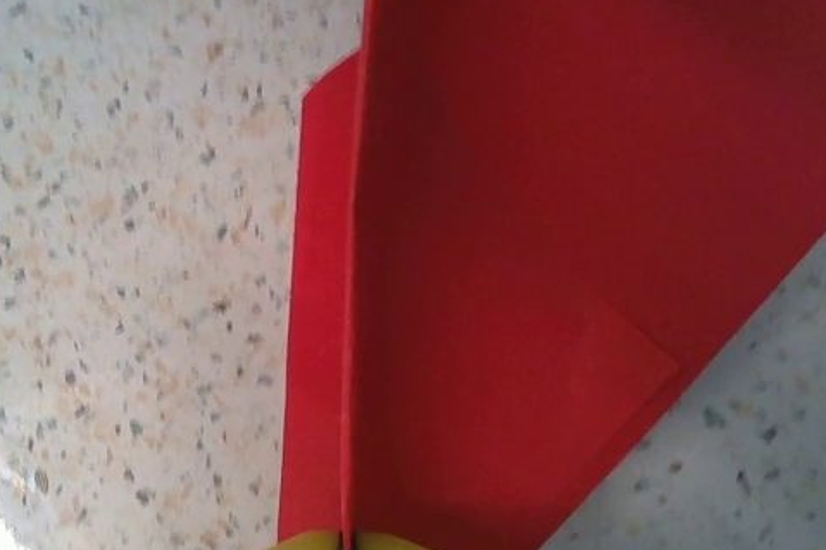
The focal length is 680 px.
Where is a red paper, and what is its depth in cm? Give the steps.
Location: (606, 112)
Edges: (298, 217), (811, 244)
Apparent size = √((811 - 298)² + (244 - 217)²) = 514 px
Real size ≈ 9.8 cm
Distance from the camera = focal length · real size / apparent size = 680 · 9.8 / 514 = 13.0 cm
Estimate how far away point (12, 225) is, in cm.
13.8
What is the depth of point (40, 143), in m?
0.143
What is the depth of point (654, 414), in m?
0.122
